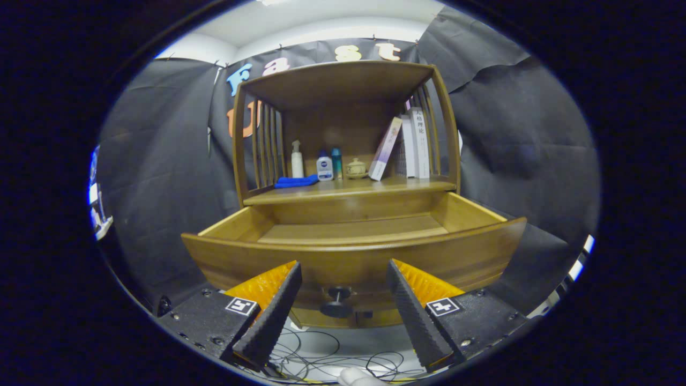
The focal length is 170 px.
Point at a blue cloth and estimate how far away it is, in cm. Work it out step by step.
Pixel: (286, 183)
Endpoints: (276, 183), (318, 179)
Size in pixels = sqrt((318 - 276)^2 + (183 - 179)^2) = 42 px
Physical size ≈ 15.9 cm
Distance from the camera = focal length * physical size / size in pixels = 170 * 15.9 / 42 = 64.4 cm
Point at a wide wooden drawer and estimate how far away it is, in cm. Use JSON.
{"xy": [430, 229], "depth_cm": 40.4}
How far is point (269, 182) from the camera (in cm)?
61.3
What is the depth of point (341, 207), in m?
0.490
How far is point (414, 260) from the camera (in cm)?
16.3
